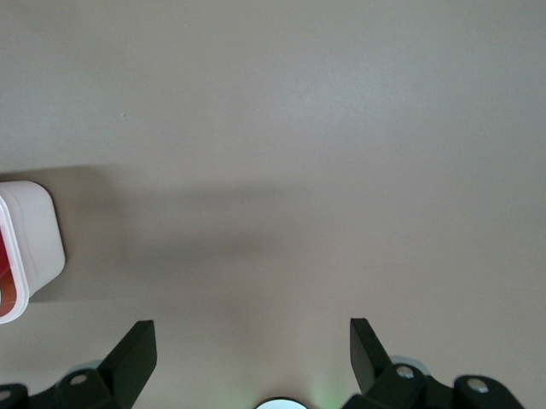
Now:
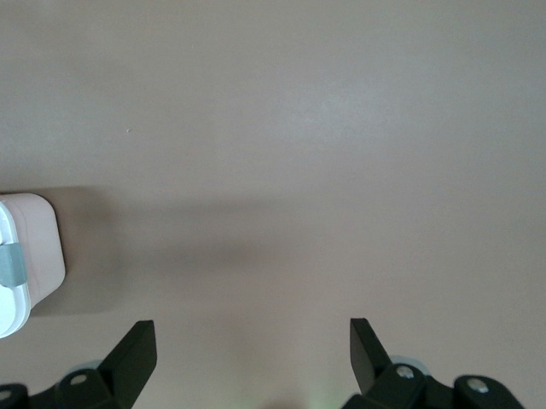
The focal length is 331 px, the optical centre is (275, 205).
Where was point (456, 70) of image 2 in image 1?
[465, 44]
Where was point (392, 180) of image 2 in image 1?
[396, 163]
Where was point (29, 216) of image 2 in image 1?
[24, 203]
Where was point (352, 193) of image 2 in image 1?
[354, 177]
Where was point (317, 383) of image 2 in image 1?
[319, 370]
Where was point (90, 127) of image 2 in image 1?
[84, 112]
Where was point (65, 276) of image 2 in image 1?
[65, 263]
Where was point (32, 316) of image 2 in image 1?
[31, 303]
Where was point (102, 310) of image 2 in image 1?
[103, 297]
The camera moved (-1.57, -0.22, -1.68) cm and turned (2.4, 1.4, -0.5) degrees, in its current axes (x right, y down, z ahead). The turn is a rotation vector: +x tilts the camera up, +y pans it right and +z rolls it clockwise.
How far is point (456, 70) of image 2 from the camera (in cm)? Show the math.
Match in image 1: (465, 44)
Lens distortion: small
Without the rotation = (465, 44) rotated by (-2.4, -1.4, 0.5) degrees = (452, 64)
Shift in y = 64 - 70 = -6 px, too small to triangulate
Depth ≈ 56.4 cm
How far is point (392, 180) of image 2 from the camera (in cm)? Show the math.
Match in image 1: (396, 163)
Lens distortion: small
Without the rotation = (396, 163) rotated by (-2.4, -1.4, 0.5) degrees = (387, 178)
Shift in x = 387 - 392 = -5 px, too small to triangulate
Depth ≈ 59.9 cm
